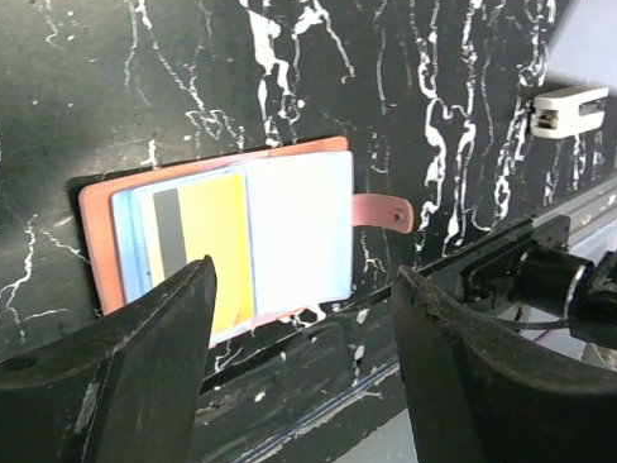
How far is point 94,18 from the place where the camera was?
0.646 ft

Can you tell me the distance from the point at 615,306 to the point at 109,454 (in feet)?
1.420

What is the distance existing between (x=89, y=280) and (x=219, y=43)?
0.127 m

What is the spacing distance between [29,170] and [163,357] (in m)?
0.138

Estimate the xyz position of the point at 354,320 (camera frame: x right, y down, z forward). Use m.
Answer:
(0.034, 0.064, 0.363)

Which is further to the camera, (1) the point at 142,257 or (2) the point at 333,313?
(2) the point at 333,313

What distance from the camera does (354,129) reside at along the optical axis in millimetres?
309

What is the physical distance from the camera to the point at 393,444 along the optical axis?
1.461 feet

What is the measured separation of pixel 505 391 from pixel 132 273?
0.193 m

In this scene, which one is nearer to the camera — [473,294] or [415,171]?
[415,171]

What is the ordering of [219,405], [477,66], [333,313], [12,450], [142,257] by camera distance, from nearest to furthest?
[12,450], [142,257], [219,405], [333,313], [477,66]

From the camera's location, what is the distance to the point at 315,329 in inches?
13.40

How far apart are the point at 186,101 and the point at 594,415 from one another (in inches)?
8.63

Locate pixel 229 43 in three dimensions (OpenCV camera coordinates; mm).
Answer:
(-39, -92, 239)

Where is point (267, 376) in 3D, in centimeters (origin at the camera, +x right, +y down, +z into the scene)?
(-2.6, 9.3, 32.2)

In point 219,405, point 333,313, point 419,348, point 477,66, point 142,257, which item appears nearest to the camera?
point 419,348

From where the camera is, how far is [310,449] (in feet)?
1.203

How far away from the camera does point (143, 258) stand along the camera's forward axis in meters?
0.228

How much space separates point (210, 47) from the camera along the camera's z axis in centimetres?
23.3

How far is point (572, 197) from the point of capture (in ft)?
1.847

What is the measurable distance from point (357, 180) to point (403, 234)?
72mm

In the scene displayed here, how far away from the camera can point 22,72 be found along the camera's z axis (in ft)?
0.611

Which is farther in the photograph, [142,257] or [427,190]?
[427,190]
